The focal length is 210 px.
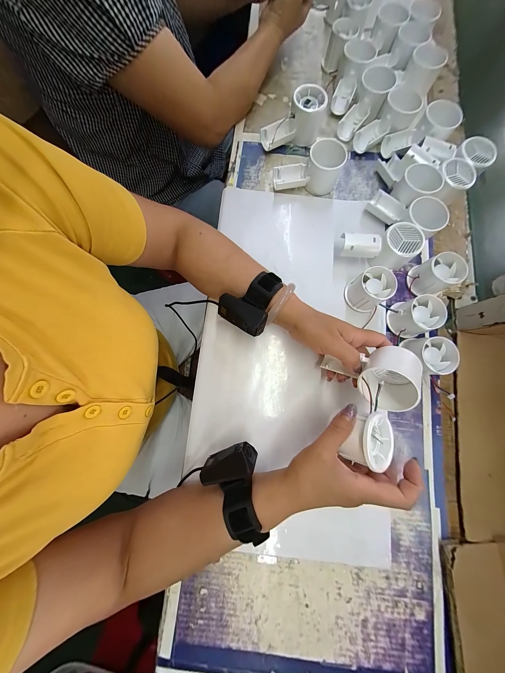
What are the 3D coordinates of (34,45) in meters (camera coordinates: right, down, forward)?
(-0.303, -0.404, 0.295)

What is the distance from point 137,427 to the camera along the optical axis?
0.237 m

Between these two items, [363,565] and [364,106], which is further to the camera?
[364,106]

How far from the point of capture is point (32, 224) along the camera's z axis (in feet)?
0.502

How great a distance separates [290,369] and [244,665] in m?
0.370

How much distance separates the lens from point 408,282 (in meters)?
0.346

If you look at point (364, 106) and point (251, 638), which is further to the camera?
point (364, 106)

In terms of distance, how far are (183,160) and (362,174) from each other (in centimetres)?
39.0

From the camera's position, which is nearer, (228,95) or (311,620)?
(311,620)

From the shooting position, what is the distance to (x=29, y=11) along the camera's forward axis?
0.264 m

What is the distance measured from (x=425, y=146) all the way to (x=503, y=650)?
70.5 centimetres

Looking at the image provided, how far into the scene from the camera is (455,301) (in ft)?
1.169

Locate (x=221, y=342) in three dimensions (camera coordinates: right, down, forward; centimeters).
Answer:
(-4.8, 1.0, 33.6)

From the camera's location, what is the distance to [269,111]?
1.388 feet

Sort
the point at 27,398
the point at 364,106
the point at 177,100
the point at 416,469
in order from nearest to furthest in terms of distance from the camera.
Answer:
1. the point at 27,398
2. the point at 416,469
3. the point at 177,100
4. the point at 364,106

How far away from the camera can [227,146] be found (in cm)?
66.6

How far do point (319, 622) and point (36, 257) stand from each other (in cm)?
50.3

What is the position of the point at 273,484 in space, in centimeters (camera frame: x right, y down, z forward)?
(2.3, 15.9, 22.9)

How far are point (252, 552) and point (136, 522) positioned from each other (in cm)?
15.9

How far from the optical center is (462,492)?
0.299m

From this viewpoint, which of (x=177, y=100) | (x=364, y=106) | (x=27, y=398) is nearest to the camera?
(x=27, y=398)

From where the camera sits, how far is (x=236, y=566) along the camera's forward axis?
28.2 centimetres
